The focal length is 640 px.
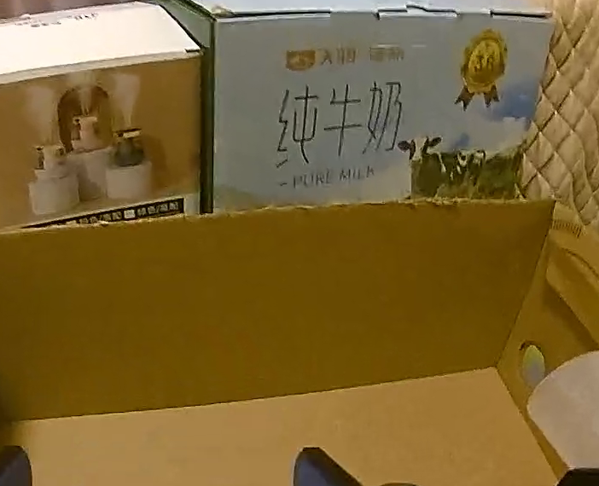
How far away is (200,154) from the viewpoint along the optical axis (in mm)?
372

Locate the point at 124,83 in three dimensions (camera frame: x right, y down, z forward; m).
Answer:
(-0.089, -0.085, 0.318)

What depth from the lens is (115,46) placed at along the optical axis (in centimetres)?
32.5

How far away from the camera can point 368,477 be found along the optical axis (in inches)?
13.00

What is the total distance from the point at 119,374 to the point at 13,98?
15.6 centimetres

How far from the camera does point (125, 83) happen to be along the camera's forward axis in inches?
12.53

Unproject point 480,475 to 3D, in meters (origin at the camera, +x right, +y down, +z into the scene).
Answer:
(0.109, 0.128, 0.338)

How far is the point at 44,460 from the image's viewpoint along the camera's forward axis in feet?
1.01

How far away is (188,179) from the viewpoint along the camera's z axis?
37.0cm

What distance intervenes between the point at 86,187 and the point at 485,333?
0.26 meters

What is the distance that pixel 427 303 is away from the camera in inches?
13.94

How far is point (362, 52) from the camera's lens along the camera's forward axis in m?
0.37

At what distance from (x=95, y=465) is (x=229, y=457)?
73mm

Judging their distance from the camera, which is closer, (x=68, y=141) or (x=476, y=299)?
(x=68, y=141)

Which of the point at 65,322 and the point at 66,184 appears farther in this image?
the point at 66,184

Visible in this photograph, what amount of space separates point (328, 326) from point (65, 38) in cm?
21.7

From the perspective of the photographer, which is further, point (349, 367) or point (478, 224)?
point (349, 367)
